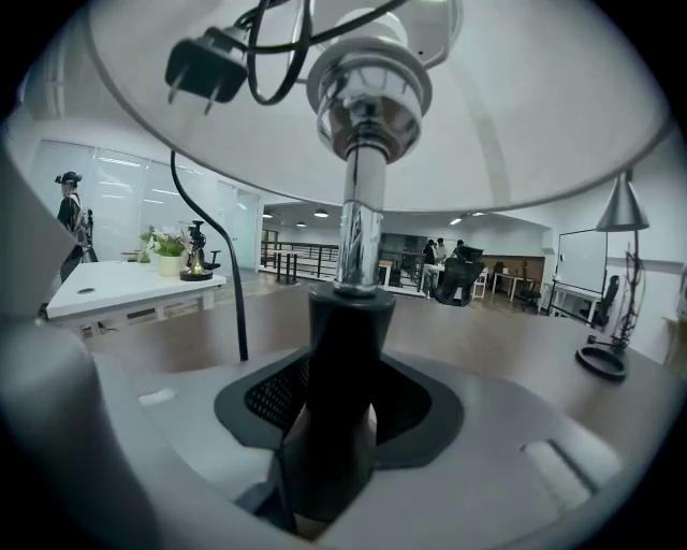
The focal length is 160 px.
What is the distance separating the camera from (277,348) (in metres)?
0.211

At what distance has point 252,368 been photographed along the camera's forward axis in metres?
0.066

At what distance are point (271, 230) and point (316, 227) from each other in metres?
1.485

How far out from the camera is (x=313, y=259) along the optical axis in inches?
161.61

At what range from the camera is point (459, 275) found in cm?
163.5

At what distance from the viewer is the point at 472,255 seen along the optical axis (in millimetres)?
1525

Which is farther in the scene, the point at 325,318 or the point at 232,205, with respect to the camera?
the point at 232,205

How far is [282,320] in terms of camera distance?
303 mm

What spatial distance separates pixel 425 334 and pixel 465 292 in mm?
1960

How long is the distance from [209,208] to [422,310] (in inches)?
173.79

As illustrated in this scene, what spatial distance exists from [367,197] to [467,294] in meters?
2.283

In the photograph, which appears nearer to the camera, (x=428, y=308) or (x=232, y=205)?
(x=428, y=308)

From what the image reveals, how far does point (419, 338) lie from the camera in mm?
273

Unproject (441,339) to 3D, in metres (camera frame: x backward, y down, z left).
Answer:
(-0.266, 0.131, -0.187)

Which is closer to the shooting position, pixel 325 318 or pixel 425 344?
pixel 325 318

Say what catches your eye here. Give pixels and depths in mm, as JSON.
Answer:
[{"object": "black stem", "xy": [347, 353], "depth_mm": 71}]

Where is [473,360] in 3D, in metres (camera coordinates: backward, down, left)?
(-0.197, 0.142, -0.208)

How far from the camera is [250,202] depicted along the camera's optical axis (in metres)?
4.041
